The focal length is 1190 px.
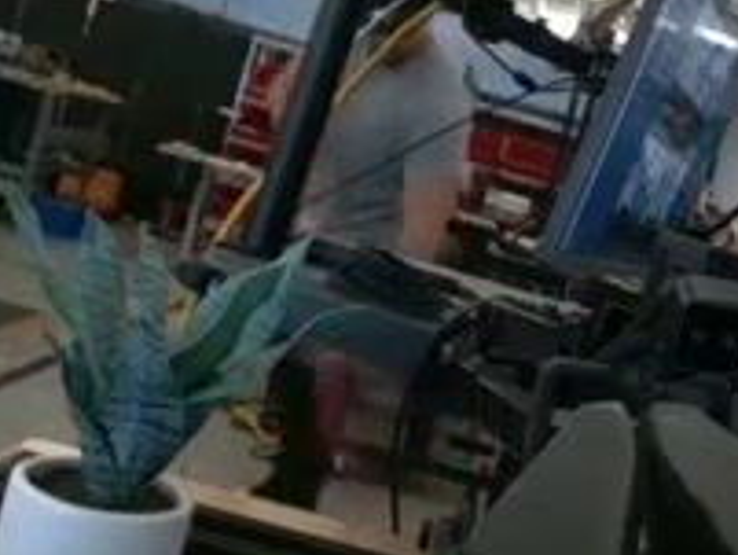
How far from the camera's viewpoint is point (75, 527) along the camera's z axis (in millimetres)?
624

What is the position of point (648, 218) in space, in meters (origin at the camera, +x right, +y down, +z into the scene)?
(0.307, -0.064, 1.274)

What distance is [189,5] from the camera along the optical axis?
5.569m

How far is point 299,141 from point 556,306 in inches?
17.43

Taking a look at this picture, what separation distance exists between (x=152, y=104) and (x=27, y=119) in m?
0.557

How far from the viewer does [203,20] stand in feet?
17.974

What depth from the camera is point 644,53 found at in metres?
1.096

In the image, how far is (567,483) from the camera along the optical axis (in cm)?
8.6

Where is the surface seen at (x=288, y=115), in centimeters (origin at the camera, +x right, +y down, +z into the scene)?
(-7.6, -16.2, 120.9)

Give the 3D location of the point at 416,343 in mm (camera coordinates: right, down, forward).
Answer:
(48, 62, 1128)

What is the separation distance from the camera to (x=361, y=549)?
840 millimetres

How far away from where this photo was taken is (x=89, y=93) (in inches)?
214.07

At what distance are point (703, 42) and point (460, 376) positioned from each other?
0.481 meters

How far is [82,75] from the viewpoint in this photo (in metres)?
5.535

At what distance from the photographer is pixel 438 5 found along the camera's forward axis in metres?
1.283
